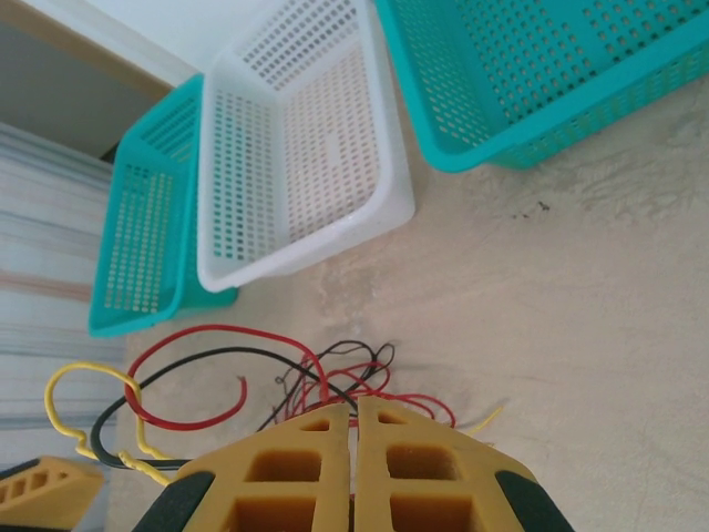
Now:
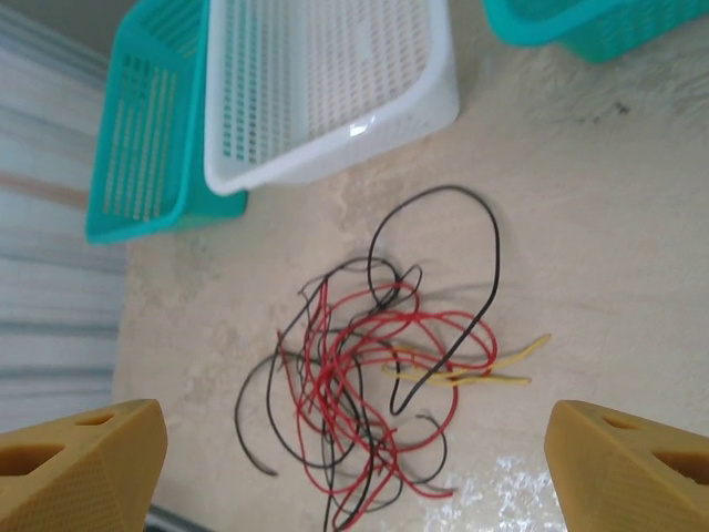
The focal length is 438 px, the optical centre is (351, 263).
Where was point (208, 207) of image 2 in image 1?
[203, 300]
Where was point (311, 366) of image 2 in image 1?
hidden
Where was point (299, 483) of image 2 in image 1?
out of view
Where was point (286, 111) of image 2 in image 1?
[269, 210]
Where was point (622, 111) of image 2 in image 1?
[544, 209]
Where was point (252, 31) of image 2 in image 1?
[237, 145]
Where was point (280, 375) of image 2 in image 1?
hidden
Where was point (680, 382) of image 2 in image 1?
[615, 443]
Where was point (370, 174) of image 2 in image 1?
[345, 264]
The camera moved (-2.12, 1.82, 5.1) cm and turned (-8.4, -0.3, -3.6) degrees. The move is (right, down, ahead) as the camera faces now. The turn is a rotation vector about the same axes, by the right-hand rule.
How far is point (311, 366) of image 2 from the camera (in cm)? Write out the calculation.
In image 1: hidden, so can't triangulate
Depth by eye: about 44.3 cm
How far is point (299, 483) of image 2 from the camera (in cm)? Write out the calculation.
In image 1: out of view, so can't triangulate
Depth by eye: about 42.8 cm
